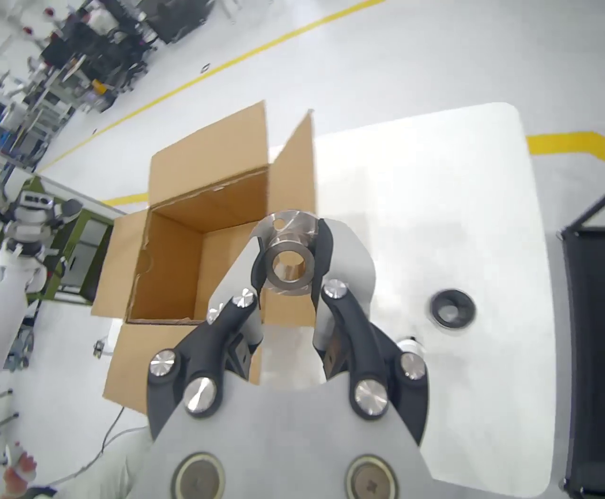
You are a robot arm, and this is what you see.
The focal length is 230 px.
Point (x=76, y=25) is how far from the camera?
The camera's distance to point (x=76, y=25) comes out to 266.8 centimetres.

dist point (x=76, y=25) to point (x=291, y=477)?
In the real scene, point (x=76, y=25) and point (x=291, y=477) are separated by 498.9 centimetres, point to point.

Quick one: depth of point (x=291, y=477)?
The z-distance from the camera to point (x=291, y=477) is 4.4 centimetres.

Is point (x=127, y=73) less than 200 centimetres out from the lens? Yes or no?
No.

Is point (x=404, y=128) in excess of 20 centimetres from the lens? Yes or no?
Yes.

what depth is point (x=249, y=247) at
In this image, the depth of point (x=249, y=247) is roughly 11.5 centimetres.

